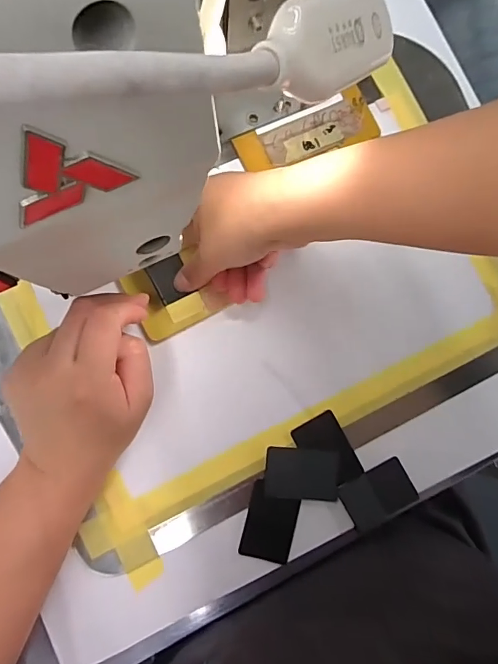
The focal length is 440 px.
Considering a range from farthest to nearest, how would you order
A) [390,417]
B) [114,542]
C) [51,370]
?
[390,417] → [114,542] → [51,370]

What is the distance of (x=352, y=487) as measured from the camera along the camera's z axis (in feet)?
1.05

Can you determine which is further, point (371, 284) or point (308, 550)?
point (371, 284)

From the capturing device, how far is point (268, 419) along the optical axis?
1.075 feet

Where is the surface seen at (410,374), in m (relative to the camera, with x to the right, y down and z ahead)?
(0.122, 0.032, 0.334)

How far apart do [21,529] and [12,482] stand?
0.090ft

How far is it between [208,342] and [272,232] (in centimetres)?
11.6

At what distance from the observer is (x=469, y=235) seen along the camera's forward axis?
188mm

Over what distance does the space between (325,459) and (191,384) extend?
11.2 cm

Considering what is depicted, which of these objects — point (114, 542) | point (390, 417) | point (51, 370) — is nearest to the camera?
point (51, 370)

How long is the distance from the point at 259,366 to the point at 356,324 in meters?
0.08

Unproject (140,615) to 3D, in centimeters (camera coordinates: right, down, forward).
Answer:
(-7.5, 19.7, 30.7)

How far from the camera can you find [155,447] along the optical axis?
0.32m

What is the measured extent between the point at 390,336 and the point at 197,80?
27.5cm

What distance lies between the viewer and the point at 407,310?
0.35m

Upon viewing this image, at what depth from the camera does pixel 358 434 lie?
328 mm

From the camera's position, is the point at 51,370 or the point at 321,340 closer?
the point at 51,370

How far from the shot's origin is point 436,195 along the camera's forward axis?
7.42 inches

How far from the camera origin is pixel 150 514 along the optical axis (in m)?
0.31

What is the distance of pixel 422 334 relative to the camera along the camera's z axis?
344 mm

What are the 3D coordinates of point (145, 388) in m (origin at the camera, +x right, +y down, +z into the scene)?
(-0.062, 0.034, 0.265)
